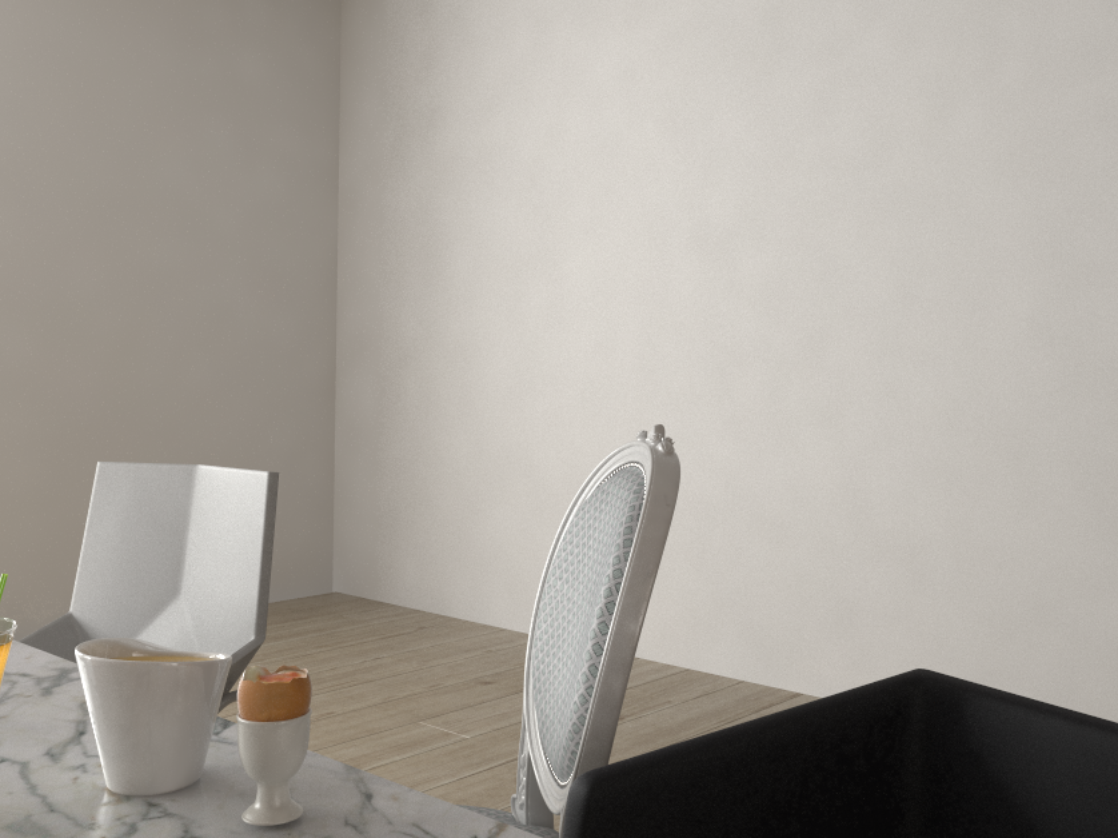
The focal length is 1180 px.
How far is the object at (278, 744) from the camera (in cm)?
81.8
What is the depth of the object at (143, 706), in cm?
91.7
